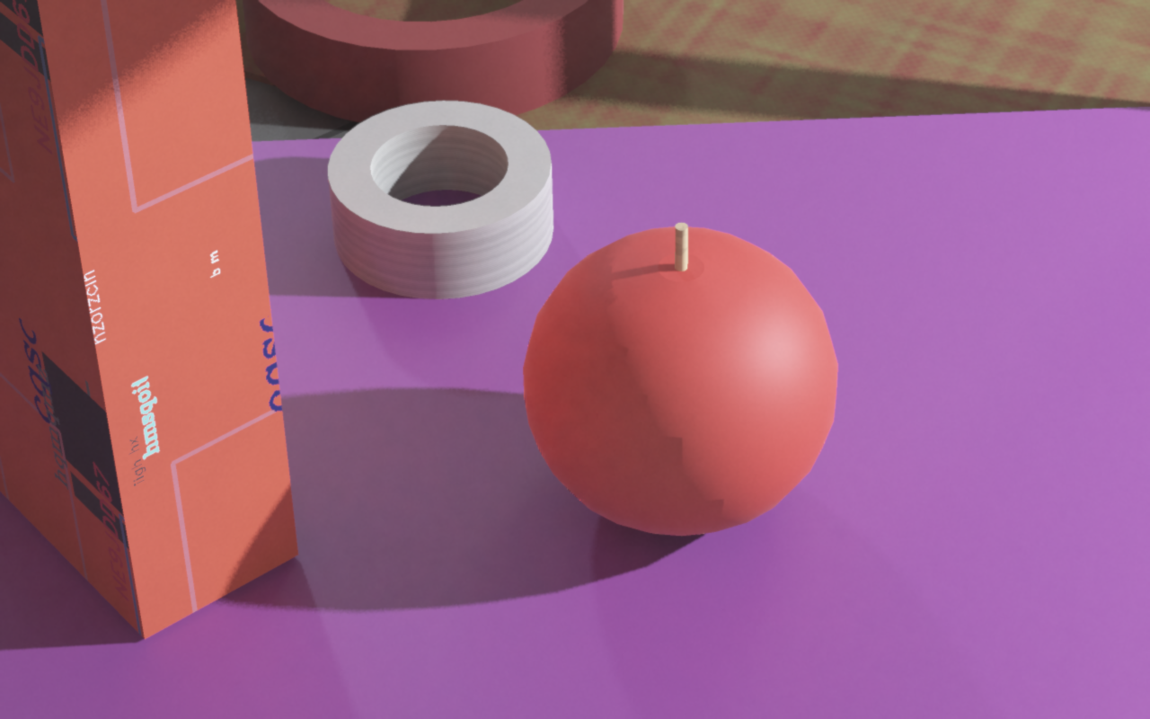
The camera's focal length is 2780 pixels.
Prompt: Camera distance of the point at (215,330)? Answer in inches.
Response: Approximately 20.6 inches.

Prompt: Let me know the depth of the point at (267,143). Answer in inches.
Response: The depth is 27.0 inches.

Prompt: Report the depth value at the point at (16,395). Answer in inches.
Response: Depth: 21.8 inches.

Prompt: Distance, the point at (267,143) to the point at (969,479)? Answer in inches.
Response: Around 8.0 inches.

